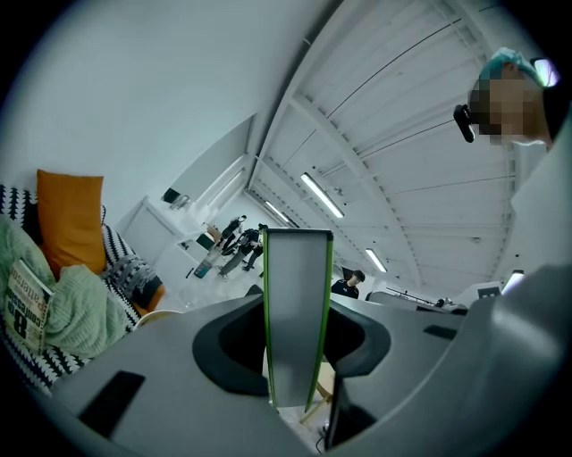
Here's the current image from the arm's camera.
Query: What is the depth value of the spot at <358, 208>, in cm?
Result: 259.7 centimetres
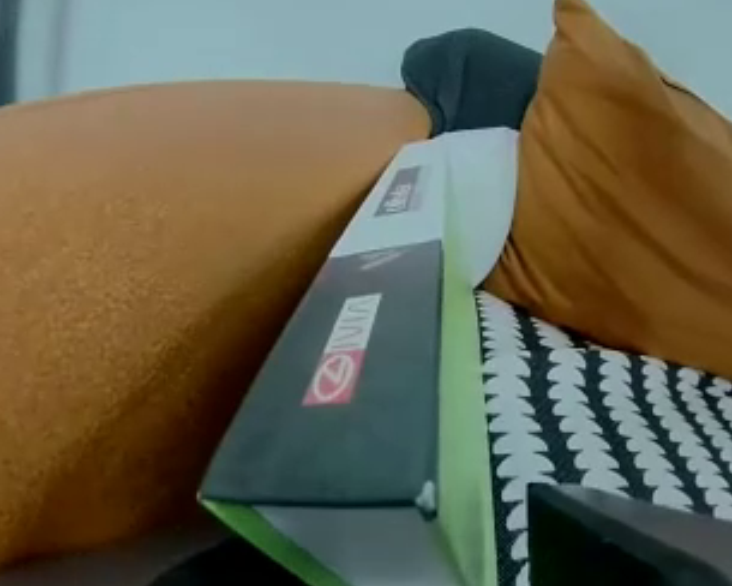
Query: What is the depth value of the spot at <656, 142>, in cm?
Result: 24.9 centimetres
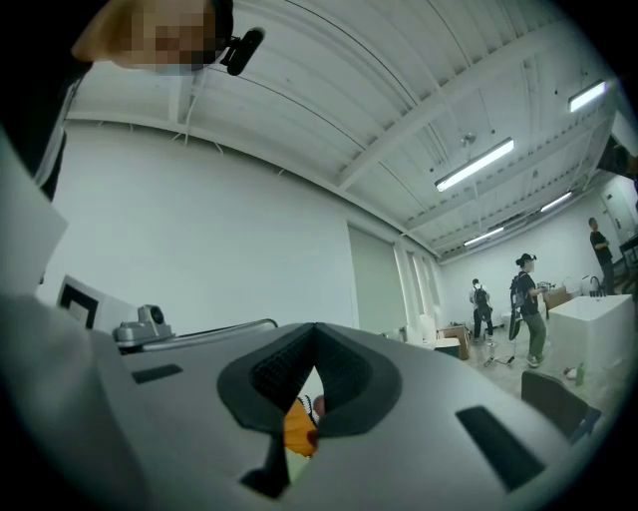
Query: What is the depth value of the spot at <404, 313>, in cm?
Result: 233.3 centimetres
